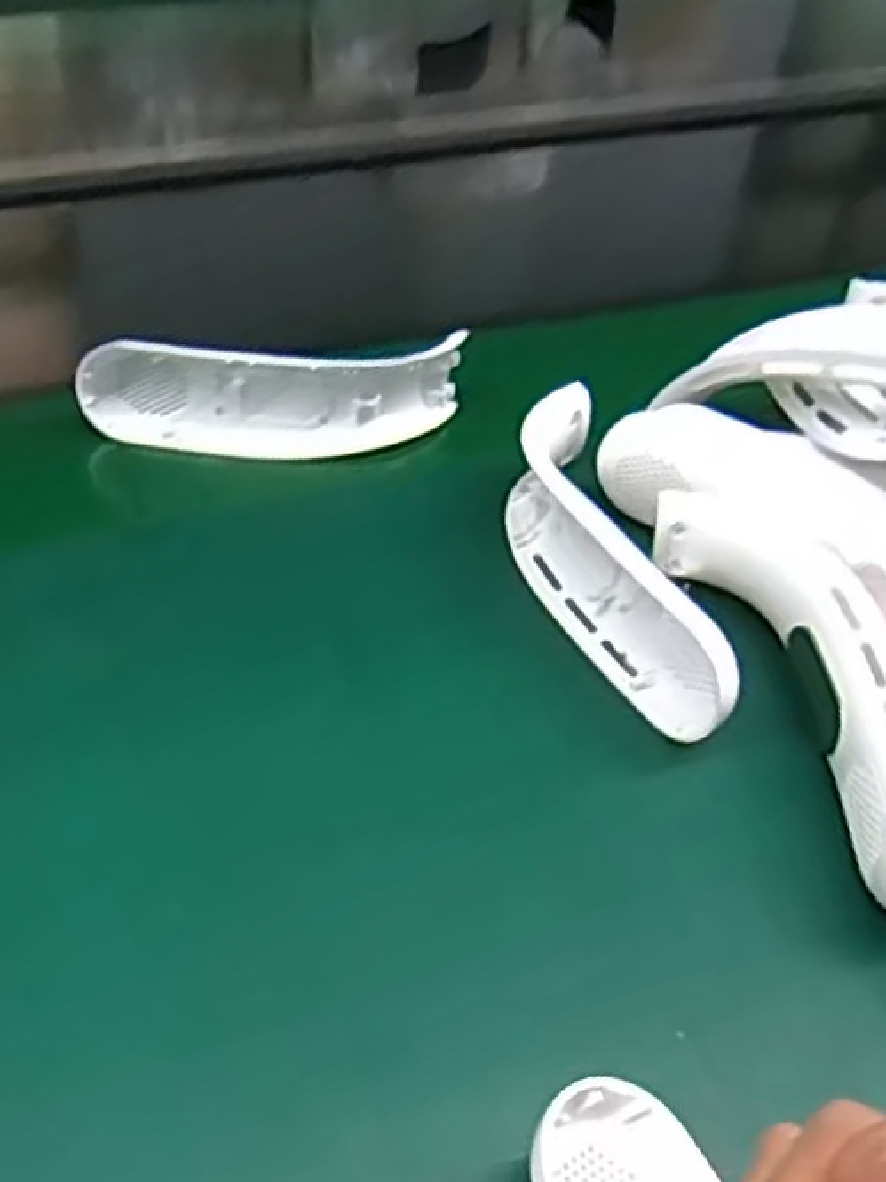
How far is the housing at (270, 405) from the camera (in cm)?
56.2
